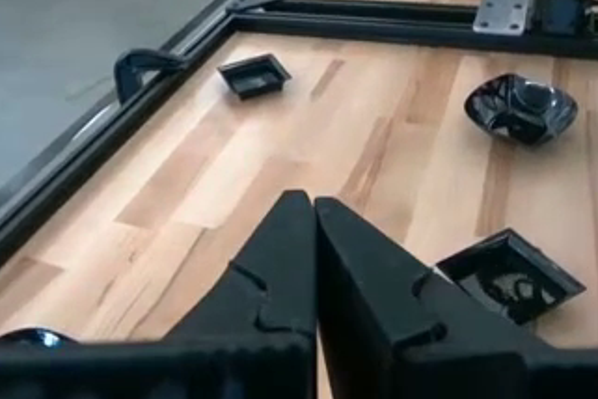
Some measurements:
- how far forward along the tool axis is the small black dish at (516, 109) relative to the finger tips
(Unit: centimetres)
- 37.3 centimetres
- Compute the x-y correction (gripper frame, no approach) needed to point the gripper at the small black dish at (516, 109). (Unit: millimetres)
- right 197 millimetres and down 109 millimetres
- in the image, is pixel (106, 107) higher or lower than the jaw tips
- higher
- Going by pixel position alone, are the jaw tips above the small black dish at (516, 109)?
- no
